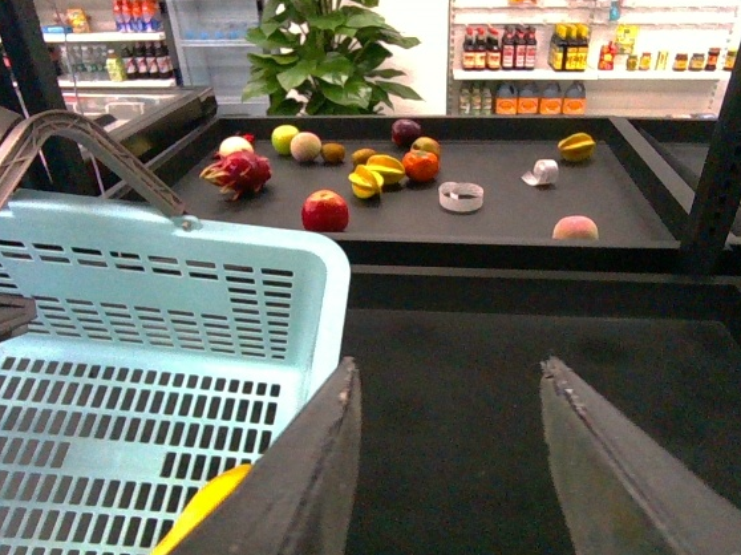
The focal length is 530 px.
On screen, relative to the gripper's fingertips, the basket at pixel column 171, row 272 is higher.
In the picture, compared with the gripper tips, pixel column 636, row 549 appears lower.
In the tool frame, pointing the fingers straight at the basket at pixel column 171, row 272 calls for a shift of 188 mm left and 156 mm down.
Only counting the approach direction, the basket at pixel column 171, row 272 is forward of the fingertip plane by 280 mm.
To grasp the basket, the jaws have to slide left.
